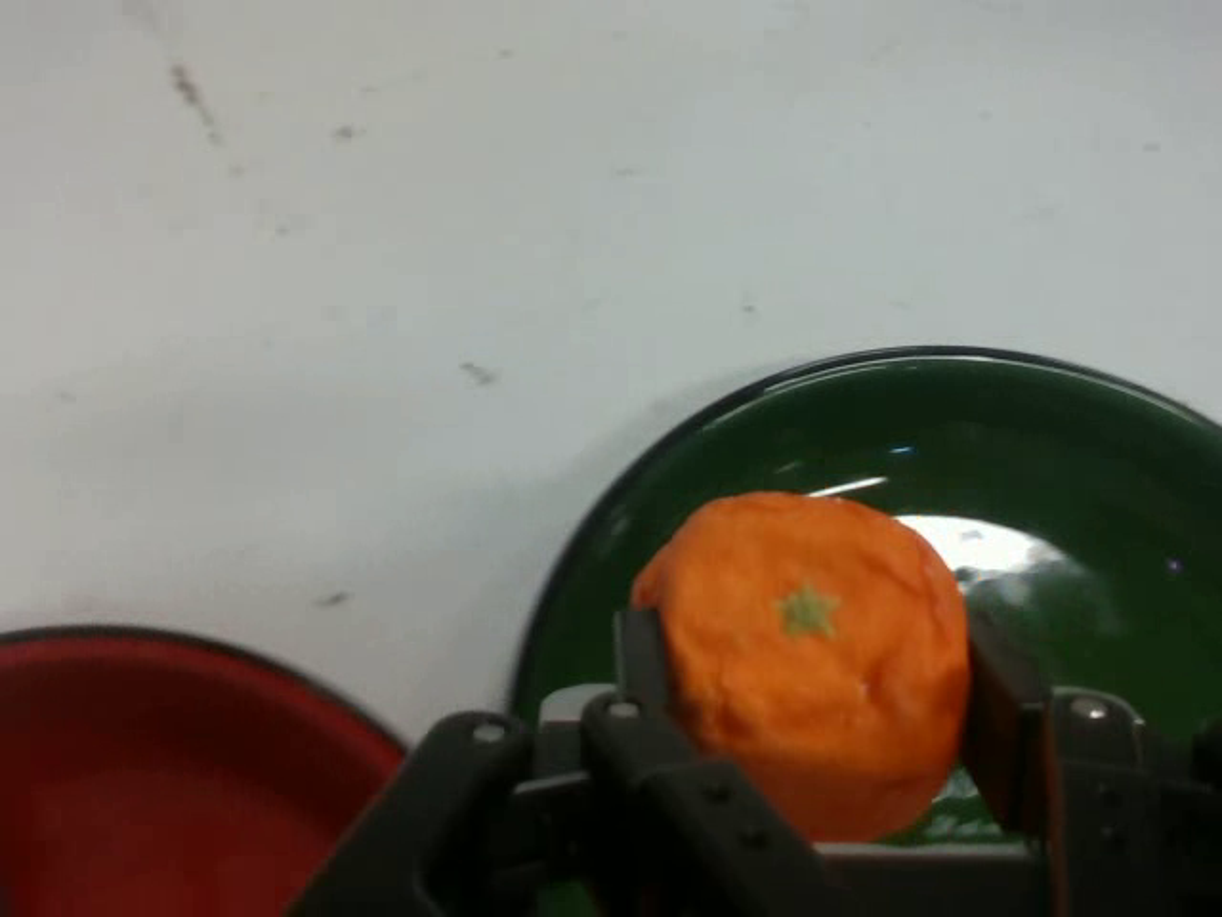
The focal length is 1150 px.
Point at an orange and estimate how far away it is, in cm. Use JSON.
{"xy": [802, 660], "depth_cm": 15.6}
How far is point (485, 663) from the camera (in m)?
0.31
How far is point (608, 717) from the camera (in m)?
0.13
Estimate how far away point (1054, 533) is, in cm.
31.8
